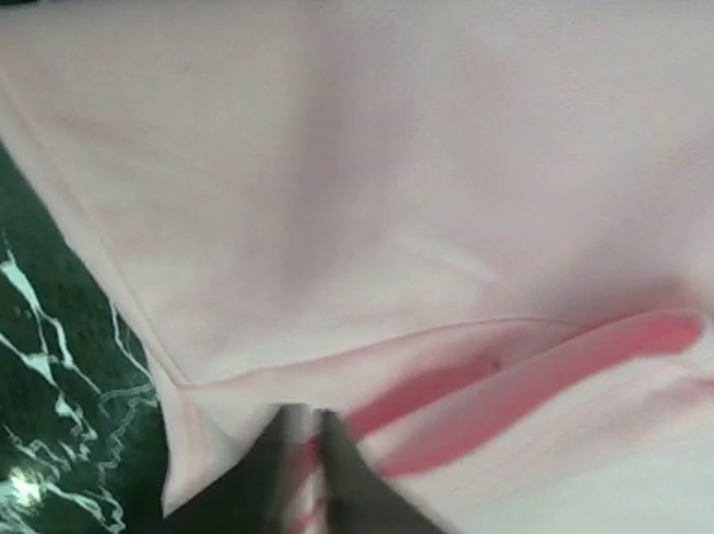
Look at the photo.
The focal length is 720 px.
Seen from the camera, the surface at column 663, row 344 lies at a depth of 18.8 cm.
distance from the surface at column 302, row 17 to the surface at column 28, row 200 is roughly 8.6 cm
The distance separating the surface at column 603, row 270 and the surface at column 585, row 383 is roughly 3.0 cm.
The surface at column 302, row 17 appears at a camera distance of 15.3 cm.
